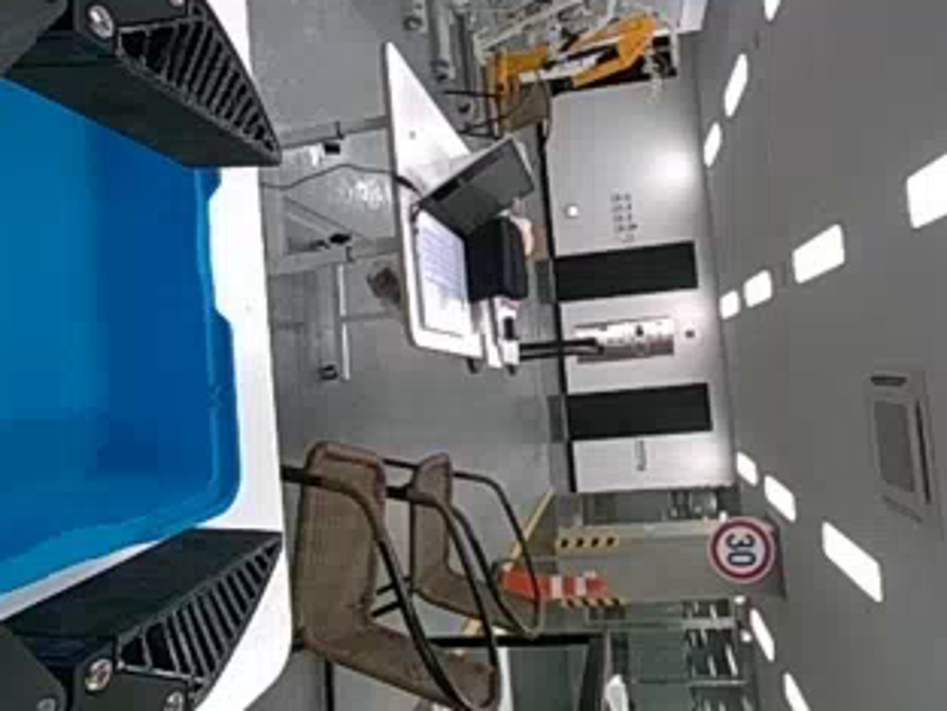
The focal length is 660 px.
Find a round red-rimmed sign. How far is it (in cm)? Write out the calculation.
Pixel: (745, 551)
Endpoints: (711, 549), (775, 549)
Apparent span = 775 − 711 = 64 px
Real span ≈ 46.1 cm
Distance = focal length × real span / apparent span = 660 × 46.1 / 64 = 475.4 cm
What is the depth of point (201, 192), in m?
0.42
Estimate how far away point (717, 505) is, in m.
9.76
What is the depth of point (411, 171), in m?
1.32
